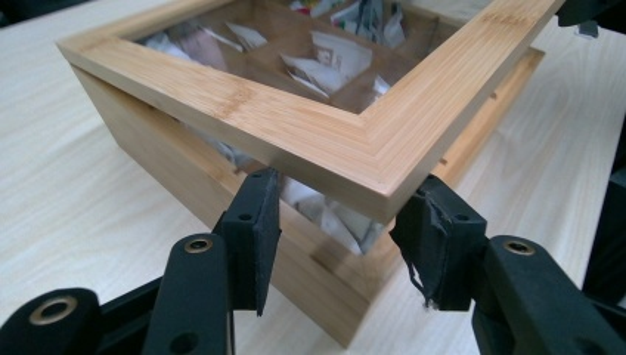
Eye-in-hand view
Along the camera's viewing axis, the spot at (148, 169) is 23.3 cm out.
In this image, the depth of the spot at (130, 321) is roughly 6.3 cm.
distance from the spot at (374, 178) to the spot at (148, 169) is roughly 20.5 cm
